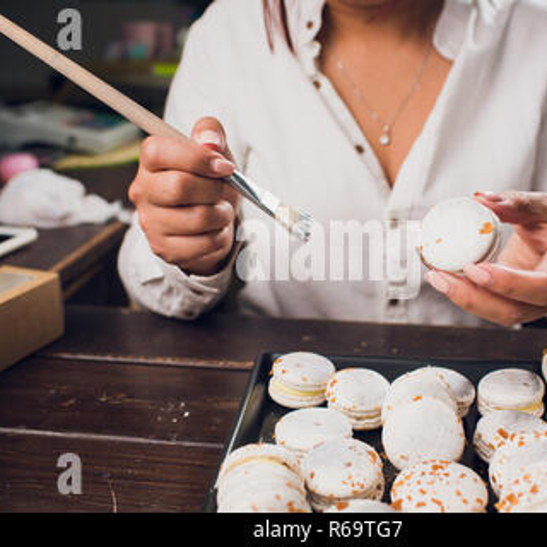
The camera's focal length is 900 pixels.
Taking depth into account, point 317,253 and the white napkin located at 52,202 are 265 mm apart.
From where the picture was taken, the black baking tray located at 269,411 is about 544 mm away.
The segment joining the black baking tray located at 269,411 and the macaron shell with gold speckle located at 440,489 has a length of 131 mm.
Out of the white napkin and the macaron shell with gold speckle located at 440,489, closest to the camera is the macaron shell with gold speckle.
